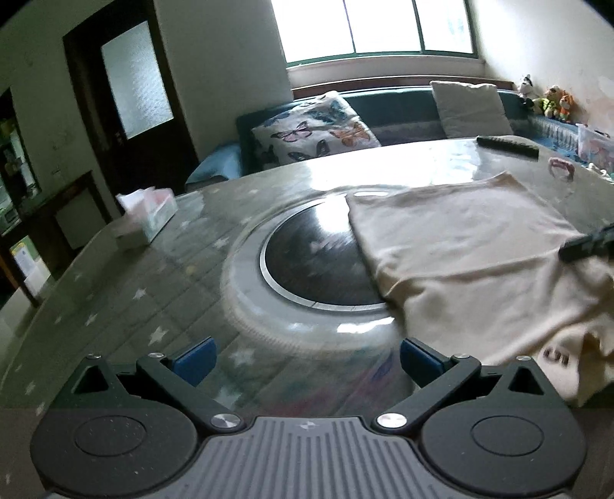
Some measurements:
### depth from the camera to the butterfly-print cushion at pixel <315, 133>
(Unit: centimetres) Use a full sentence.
The scene depth at the butterfly-print cushion at pixel <315, 133> is 146.8cm.

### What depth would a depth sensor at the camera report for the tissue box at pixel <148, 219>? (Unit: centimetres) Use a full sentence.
The tissue box at pixel <148, 219> is at a depth of 43.2cm.

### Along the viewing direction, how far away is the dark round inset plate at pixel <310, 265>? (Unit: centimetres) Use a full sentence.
The dark round inset plate at pixel <310, 265> appears at a camera distance of 31.1cm.

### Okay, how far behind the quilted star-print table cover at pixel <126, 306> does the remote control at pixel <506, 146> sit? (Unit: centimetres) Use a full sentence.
The remote control at pixel <506, 146> is farther from the camera than the quilted star-print table cover at pixel <126, 306> by 19.2cm.

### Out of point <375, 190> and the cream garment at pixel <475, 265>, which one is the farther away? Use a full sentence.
Checking point <375, 190> against the cream garment at pixel <475, 265>, the farther from the camera turns out to be point <375, 190>.

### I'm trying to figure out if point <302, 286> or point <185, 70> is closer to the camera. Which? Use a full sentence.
Between point <302, 286> and point <185, 70>, the lens is nearest to point <302, 286>.

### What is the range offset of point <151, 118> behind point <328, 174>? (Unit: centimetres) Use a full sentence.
Point <151, 118> is more remote from the camera than point <328, 174> by 146.4cm.

